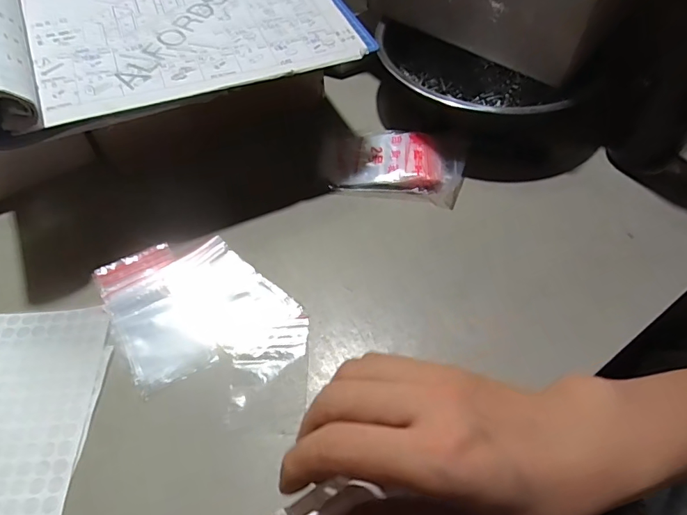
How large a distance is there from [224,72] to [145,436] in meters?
0.289

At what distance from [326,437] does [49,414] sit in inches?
9.95

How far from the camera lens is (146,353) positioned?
0.355 metres

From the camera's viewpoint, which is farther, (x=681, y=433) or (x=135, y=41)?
(x=135, y=41)

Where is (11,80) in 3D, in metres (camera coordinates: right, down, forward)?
(-0.227, -0.121, 0.307)

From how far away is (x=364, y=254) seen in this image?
405 mm

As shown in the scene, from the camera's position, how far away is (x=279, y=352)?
0.355 metres

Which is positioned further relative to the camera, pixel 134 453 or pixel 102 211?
pixel 102 211

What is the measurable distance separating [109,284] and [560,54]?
46.1 cm

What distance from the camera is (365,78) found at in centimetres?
58.8

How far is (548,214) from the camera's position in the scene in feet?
1.437

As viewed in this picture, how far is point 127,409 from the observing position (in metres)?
0.328

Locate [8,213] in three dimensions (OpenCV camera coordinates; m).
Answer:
(-0.335, -0.044, 0.448)

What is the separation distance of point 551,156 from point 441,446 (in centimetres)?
39.8

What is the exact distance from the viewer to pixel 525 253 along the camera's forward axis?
408mm

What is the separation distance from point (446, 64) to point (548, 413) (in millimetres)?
470

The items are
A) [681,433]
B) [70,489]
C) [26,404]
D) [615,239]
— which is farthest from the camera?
[615,239]

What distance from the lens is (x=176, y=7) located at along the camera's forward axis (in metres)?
0.423

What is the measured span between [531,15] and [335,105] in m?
0.236

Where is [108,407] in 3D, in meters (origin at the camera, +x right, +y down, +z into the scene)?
(-0.172, 0.110, 0.330)

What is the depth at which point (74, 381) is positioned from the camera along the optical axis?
0.342 m

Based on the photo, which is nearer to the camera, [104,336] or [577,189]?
[104,336]

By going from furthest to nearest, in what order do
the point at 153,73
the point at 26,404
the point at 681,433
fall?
the point at 153,73 > the point at 26,404 > the point at 681,433
